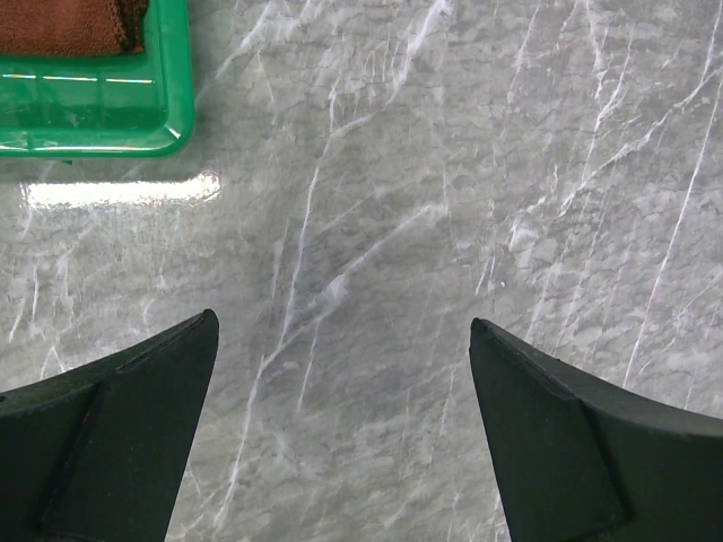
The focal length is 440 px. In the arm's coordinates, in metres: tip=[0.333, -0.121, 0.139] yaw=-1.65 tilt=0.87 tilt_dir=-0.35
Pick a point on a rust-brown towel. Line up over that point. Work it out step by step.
Rust-brown towel: pixel (36, 27)
Going straight down, the gripper lands at: (287, 290)
Offset right in the image ≈ -0.124 m
Offset up in the image ≈ 0.130 m
Image right, in the arm's axes = (cos(yaw), sin(yaw)) = (cos(-1.65), sin(-1.65)) = (-0.079, -0.997)
Image up, in the arm's axes = (-sin(yaw), cos(yaw)) = (0.997, -0.079)
Move = offset right * image right + offset up * image up = -0.124 * (-0.079, -0.997) + 0.130 * (0.997, -0.079) = (0.139, 0.113) m
Target = tip + move = (0.333, -0.121) + (0.139, 0.113) = (0.472, -0.008) m
Distance to move = sqrt(0.139^2 + 0.113^2) = 0.179 m
Lined up already (within 0.02 m)? 0.179 >= 0.02, so no
